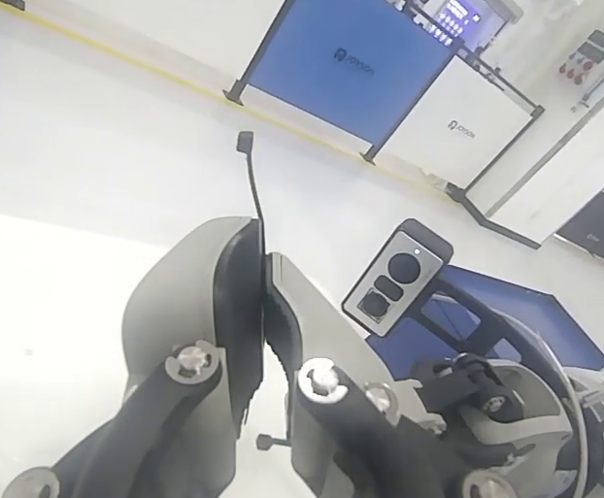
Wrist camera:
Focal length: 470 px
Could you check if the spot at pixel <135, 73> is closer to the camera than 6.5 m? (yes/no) yes
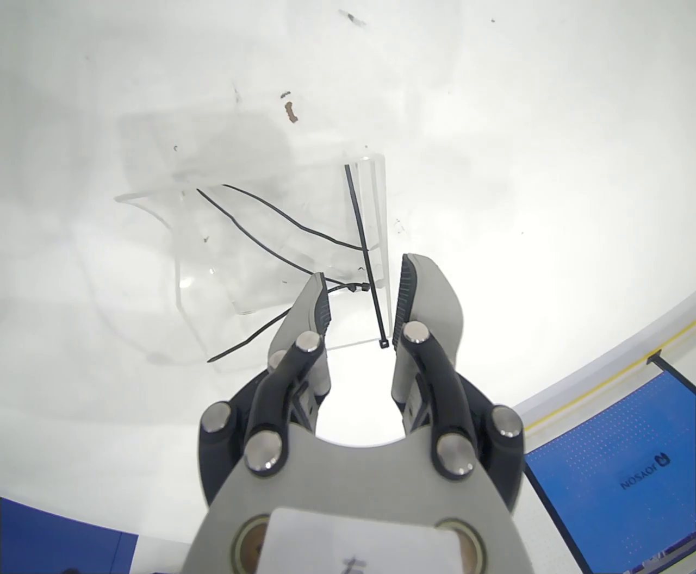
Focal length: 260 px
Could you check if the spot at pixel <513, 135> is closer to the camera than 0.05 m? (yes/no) no
